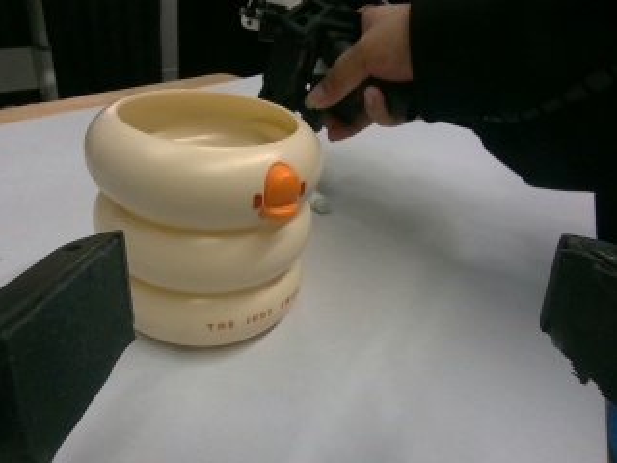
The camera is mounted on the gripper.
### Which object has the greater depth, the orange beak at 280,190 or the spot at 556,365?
The spot at 556,365.

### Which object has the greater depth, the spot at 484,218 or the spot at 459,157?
The spot at 459,157.

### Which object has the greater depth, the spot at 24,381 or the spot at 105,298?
The spot at 105,298.

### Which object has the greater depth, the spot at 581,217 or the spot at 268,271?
The spot at 581,217.

